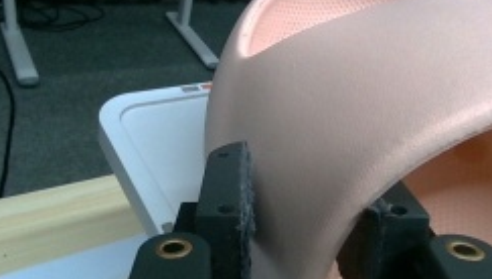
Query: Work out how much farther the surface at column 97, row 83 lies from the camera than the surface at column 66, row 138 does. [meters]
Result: 0.26 m
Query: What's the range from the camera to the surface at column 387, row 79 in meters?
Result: 0.09 m
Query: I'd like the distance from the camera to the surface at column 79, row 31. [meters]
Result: 1.92 m
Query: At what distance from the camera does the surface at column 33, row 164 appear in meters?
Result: 1.29 m
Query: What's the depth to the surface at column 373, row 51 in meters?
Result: 0.10 m
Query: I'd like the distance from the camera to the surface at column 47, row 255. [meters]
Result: 0.35 m
